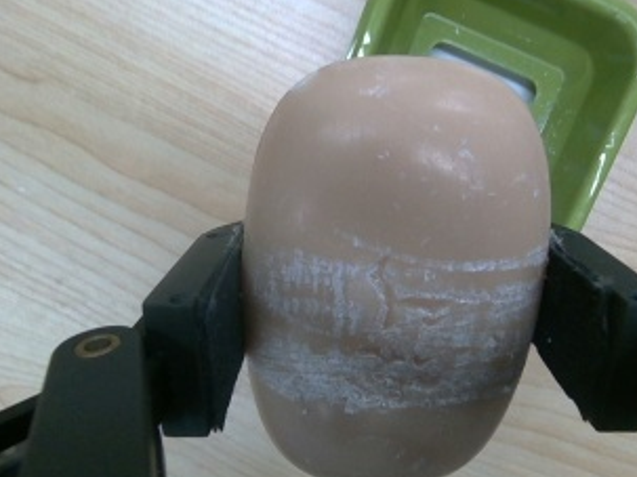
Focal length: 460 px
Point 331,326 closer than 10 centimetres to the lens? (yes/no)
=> yes
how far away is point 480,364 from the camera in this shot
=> The depth is 0.075 metres.
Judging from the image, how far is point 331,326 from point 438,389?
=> The distance is about 0.022 metres.
